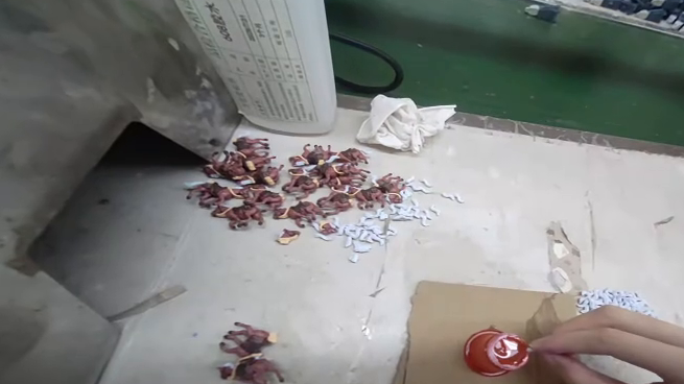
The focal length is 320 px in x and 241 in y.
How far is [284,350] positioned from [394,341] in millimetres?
67

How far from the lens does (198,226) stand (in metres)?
0.267

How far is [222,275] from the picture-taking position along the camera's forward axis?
0.241 metres

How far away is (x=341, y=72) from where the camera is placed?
391 millimetres

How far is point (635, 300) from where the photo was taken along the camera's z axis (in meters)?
0.188

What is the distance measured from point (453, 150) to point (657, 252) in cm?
23.5

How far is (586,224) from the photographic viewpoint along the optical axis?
24.9 centimetres

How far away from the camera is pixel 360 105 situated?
1.137 feet

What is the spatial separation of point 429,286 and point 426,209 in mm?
87

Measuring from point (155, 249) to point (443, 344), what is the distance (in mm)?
207

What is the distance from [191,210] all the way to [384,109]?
0.580ft

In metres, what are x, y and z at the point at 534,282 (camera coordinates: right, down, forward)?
(0.146, 0.090, 0.214)

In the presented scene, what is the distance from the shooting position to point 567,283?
0.691 ft

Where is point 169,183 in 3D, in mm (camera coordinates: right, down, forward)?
(-116, -3, 295)

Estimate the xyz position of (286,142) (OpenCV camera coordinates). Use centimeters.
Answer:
(-4.0, -5.1, 31.8)

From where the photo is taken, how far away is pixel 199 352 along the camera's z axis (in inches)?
8.17

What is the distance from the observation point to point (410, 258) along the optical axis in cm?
23.8
